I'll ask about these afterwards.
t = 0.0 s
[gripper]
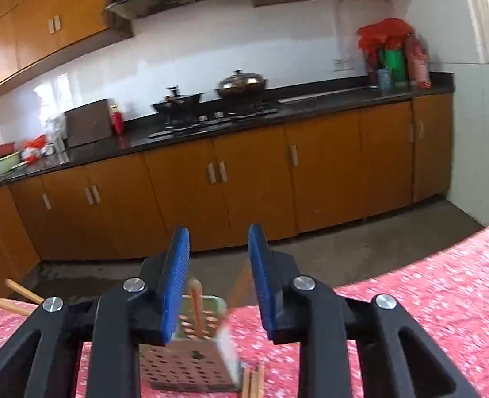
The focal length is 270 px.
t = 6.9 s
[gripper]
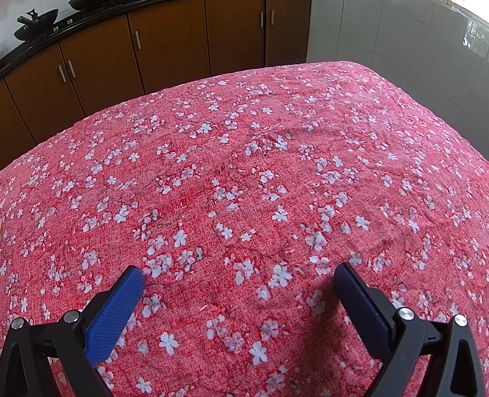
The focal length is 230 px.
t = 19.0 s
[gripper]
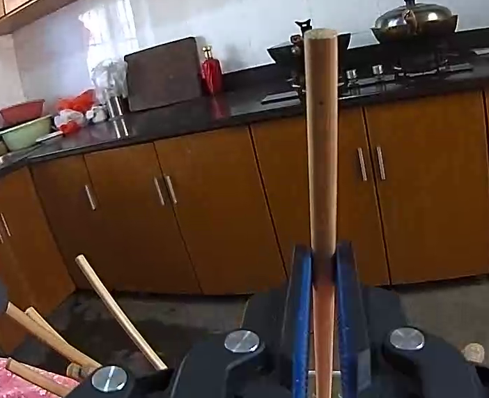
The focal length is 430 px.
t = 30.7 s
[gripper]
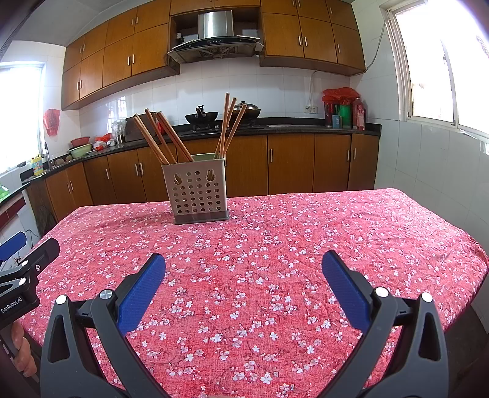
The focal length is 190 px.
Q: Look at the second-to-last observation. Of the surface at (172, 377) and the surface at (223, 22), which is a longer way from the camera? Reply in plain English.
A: Looks like the surface at (223, 22).
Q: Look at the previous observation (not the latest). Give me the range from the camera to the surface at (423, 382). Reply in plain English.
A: 6 cm from the camera.
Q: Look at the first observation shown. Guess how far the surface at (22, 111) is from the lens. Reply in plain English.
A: Close to 176 cm.
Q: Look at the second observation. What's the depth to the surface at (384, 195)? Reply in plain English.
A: It's 15 cm away.
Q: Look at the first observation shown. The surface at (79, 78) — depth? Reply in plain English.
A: The camera is 169 cm from the surface at (79, 78).
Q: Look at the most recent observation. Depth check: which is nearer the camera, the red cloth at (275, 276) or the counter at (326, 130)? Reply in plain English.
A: The red cloth.
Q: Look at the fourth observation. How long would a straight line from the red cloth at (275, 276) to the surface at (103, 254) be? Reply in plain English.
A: approx 34 cm
